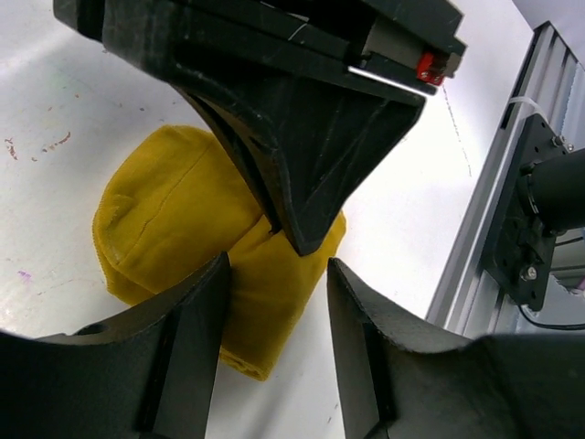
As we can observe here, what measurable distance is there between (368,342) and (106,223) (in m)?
0.116

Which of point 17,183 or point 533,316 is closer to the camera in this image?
point 17,183

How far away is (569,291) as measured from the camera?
32.6 centimetres

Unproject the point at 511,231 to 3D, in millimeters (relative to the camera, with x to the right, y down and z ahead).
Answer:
(176, 8, 283)

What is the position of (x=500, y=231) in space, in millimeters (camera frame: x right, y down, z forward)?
(163, 8, 276)

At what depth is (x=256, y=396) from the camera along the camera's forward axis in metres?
0.166

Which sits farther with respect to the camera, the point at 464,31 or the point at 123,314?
the point at 464,31

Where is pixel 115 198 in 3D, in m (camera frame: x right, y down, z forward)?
(-0.071, -0.010, 0.144)

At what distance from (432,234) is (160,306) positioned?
212 millimetres

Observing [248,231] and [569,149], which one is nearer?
[248,231]

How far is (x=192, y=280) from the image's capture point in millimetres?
112

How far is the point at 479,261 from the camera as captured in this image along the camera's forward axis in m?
0.271

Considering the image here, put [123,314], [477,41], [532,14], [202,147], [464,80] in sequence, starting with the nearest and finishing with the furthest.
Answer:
[123,314], [202,147], [464,80], [477,41], [532,14]

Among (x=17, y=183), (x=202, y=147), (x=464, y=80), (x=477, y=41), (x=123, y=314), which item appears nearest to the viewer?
(x=123, y=314)

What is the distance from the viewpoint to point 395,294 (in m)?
0.224

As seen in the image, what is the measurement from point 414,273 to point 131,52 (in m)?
0.216

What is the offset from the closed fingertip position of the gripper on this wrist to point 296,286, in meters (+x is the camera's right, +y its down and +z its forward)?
(0.008, 0.010, 0.004)

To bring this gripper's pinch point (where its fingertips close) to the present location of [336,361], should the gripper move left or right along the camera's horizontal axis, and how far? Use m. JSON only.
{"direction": "right", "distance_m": 0.021}

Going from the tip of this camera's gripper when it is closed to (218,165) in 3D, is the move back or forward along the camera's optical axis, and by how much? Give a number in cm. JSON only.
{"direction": "forward", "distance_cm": 2.4}

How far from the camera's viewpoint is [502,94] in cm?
35.7

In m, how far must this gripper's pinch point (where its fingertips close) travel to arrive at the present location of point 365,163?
0.054

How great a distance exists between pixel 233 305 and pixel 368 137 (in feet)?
0.280

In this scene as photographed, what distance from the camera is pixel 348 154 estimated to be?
0.401 feet

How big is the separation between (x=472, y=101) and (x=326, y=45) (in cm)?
30.1

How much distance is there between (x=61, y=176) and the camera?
14.7 cm

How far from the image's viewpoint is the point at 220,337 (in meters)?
0.132
